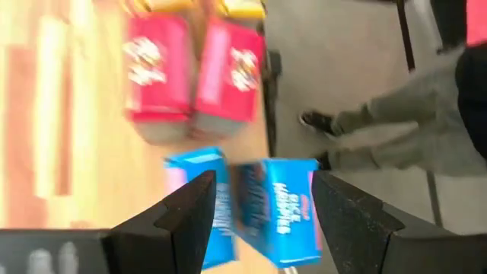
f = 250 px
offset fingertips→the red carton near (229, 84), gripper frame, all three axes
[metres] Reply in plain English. 0.022 m to the left, 0.030 m up and 0.093 m forward, gripper frame.
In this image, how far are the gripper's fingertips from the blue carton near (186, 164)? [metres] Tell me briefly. About 0.064 m.
